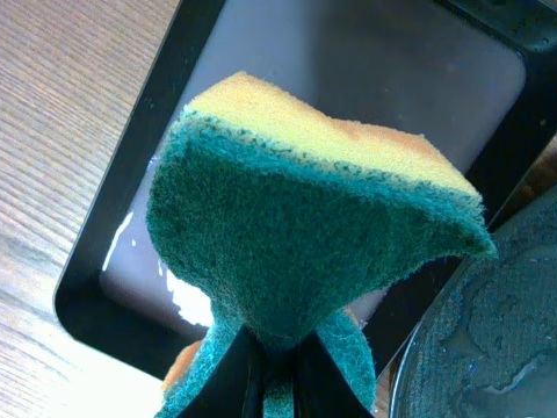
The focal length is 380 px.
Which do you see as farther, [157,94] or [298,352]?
[157,94]

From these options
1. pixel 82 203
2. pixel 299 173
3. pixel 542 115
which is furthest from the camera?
pixel 82 203

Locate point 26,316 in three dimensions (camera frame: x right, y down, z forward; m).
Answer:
(-0.178, 0.075, 0.261)

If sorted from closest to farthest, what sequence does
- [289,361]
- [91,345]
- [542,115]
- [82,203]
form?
1. [289,361]
2. [542,115]
3. [91,345]
4. [82,203]

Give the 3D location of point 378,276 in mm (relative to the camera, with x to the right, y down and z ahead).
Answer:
(20, 14, 77)

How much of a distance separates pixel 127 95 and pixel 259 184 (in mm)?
190

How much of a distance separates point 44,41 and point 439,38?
0.227 metres

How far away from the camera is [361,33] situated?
21.0 centimetres

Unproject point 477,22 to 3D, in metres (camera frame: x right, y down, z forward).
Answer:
(0.109, -0.102, 0.205)

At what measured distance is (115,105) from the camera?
0.738 feet

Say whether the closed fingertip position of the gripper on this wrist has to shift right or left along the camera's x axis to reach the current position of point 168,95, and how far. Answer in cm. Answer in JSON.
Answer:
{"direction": "left", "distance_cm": 5.9}

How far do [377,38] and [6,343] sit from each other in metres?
0.321

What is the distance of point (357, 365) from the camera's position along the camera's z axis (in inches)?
3.99

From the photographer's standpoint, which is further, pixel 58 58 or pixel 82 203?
pixel 82 203

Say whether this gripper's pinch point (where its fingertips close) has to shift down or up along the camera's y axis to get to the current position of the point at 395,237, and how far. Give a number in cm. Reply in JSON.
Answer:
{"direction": "up", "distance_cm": 2.9}

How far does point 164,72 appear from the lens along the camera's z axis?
0.192 metres

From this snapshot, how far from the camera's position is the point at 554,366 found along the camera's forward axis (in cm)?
25.5

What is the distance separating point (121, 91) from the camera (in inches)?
8.78

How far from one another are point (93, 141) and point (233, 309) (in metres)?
0.190

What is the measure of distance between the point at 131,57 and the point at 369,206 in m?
0.203

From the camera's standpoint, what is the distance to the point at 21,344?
0.267 metres

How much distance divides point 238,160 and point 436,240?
0.128ft

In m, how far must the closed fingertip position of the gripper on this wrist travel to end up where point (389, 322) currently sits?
0.158

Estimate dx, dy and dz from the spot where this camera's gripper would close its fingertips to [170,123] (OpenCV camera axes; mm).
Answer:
(-63, -85, 130)

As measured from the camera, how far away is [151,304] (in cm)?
25.4

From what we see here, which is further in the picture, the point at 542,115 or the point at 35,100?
the point at 35,100

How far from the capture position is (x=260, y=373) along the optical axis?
0.267ft
